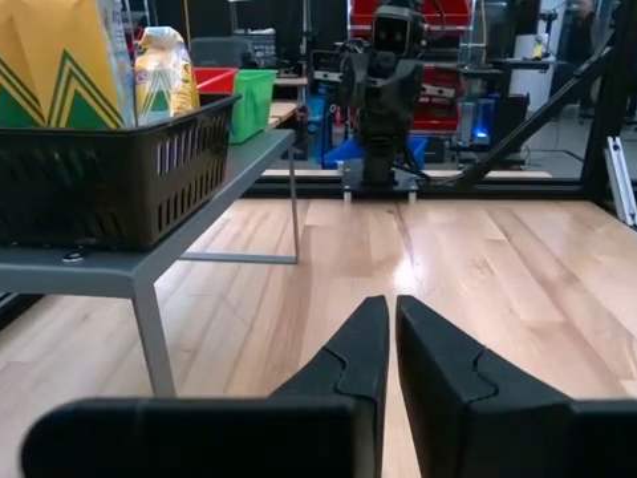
<question>For the log: distance between the packet at (165,69) and the crayon box at (20,60) (metres)?</question>
<answer>~0.063 meters.</answer>
<question>ok so point (244,148) and the crayon box at (20,60), which one is further away from the camera in this shot</question>
<answer>Point (244,148).</answer>
<question>What is the depth separation between point (632,92) and point (558,136), the farther of the two (metres)?</question>
<answer>~3.566 meters.</answer>
<question>Point (124,64) — depth (metres)?</question>
<answer>~0.197 meters.</answer>
<question>Judge whether the packet at (165,69) lies more than 0.48 meters away from the camera. (yes/no)</question>
<answer>No.</answer>
<question>Give the depth of point (458,132) relative to the camera. Measure in metres.</question>
<answer>~3.524 meters.</answer>
